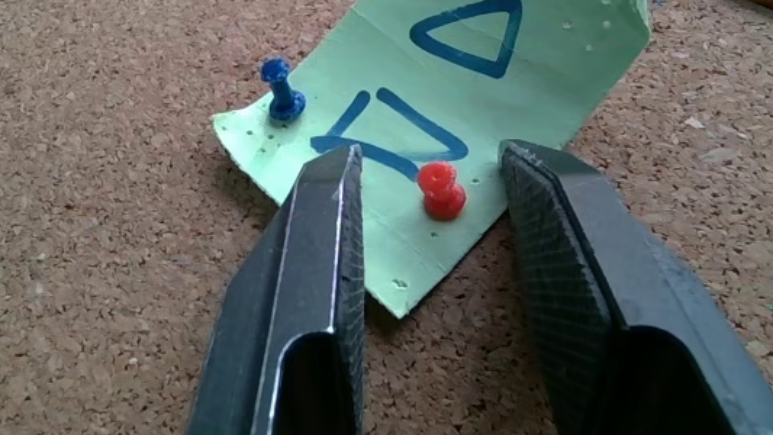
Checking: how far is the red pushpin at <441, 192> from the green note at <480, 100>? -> Just about 2.1 cm.
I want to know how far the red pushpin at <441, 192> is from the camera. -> About 9.9 cm from the camera.
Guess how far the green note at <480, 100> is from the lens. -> The camera is 10.9 cm from the green note at <480, 100>.
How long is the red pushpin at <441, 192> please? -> Best guess, 1.1 cm.
